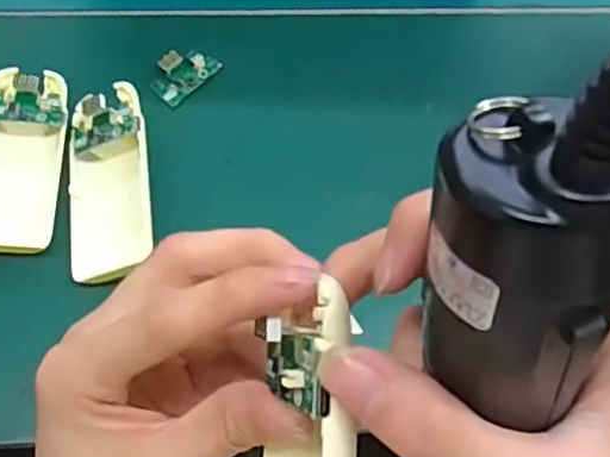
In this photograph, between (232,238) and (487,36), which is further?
(487,36)

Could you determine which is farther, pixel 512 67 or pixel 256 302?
pixel 512 67

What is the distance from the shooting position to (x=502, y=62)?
0.424 meters

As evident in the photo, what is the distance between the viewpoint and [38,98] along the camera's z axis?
0.350m

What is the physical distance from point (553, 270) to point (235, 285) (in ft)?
0.255

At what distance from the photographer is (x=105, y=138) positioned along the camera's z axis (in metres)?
0.341

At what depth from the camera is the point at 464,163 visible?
131mm

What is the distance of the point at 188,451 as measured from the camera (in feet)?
0.664

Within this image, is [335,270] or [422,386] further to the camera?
[335,270]

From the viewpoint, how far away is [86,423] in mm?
202

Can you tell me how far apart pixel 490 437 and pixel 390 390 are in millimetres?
25

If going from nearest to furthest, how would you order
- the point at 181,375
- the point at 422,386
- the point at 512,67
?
the point at 422,386
the point at 181,375
the point at 512,67

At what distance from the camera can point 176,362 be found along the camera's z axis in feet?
0.764

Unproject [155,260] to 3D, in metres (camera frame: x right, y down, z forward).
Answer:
(-0.048, 0.010, 0.216)

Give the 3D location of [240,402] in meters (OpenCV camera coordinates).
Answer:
(-0.019, 0.050, 0.196)

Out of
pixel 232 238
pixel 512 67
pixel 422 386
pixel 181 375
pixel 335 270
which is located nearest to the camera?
pixel 422 386

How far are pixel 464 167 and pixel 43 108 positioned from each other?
280mm

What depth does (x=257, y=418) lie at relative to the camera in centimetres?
19.2

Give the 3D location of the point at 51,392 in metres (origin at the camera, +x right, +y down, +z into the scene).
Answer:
(-0.077, 0.050, 0.203)

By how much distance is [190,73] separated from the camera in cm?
38.7

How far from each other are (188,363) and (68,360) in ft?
0.155

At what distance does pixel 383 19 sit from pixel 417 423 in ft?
1.075
